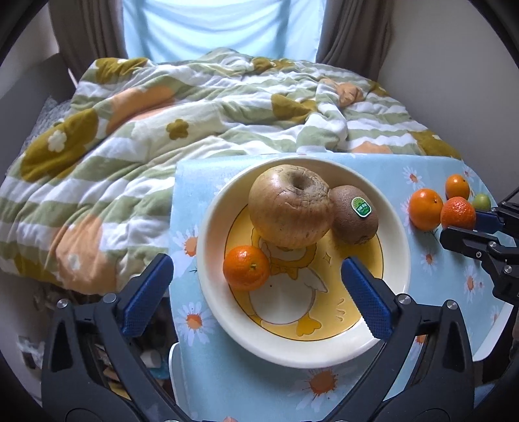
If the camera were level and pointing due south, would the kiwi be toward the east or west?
West

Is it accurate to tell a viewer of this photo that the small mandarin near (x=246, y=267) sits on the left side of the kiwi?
Yes

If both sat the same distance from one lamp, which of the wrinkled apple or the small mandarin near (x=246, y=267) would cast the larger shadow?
The wrinkled apple

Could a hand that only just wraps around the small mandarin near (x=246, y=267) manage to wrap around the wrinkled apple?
No

